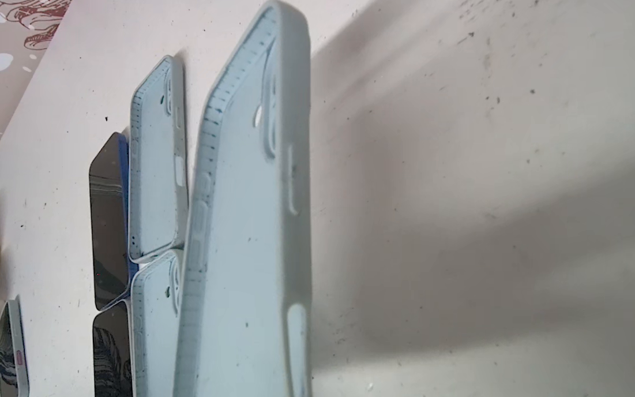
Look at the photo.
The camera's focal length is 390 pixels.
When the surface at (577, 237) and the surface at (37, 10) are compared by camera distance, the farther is the surface at (37, 10).
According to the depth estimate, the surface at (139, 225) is 32.6 cm from the camera.
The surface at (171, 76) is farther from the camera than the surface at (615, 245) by 19.7 cm.
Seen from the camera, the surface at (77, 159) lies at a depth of 45.6 cm.
